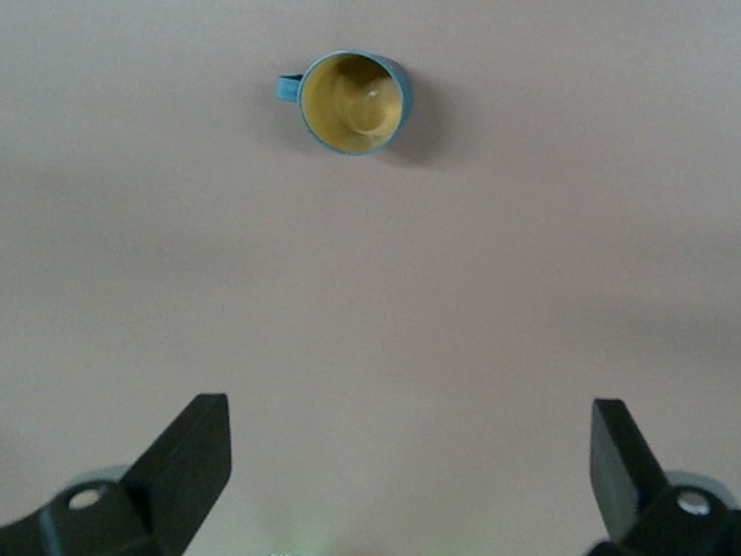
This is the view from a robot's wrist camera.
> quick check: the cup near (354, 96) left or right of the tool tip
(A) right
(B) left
B
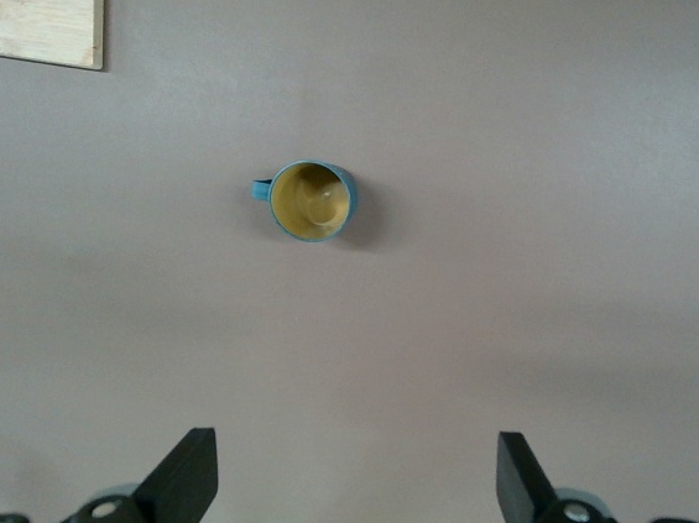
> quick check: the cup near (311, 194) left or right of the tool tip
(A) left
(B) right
A
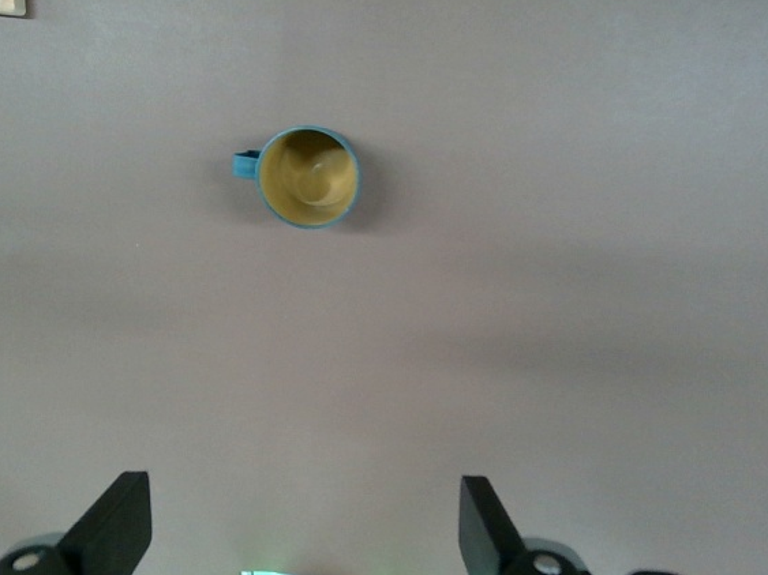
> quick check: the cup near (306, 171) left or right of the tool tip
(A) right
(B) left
B
